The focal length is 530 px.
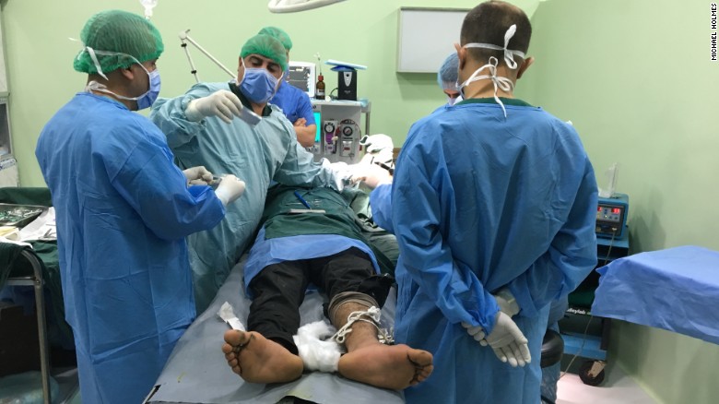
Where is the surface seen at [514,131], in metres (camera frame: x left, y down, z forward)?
(-0.35, -0.16, 1.18)

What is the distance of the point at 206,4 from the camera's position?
418 cm

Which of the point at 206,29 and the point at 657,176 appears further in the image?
the point at 206,29

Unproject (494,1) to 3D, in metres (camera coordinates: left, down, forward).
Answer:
(-0.31, -0.46, 1.20)

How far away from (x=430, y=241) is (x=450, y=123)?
27 cm

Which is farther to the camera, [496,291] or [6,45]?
[6,45]

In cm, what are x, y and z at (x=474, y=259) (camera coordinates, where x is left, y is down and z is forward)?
(-27, 14, 125)

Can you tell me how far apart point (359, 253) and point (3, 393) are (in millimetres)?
1625

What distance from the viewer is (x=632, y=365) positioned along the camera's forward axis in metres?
2.75

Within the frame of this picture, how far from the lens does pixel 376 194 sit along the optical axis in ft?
5.17

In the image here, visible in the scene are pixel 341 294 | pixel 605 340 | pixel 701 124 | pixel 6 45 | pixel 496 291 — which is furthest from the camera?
pixel 6 45

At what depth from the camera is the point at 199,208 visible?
1.43 metres

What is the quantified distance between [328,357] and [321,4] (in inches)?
40.4

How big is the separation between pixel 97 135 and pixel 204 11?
10.7ft

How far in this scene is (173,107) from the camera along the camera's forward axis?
173 centimetres

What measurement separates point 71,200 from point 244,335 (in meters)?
0.61

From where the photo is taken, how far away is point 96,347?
140 centimetres

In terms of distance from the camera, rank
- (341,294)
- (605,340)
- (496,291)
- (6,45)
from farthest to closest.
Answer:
(6,45) > (605,340) > (341,294) > (496,291)

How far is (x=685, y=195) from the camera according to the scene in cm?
239

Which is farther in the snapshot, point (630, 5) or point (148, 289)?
point (630, 5)

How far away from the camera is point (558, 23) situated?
150 inches

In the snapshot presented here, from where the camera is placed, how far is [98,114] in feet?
4.35

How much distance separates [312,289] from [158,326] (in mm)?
536
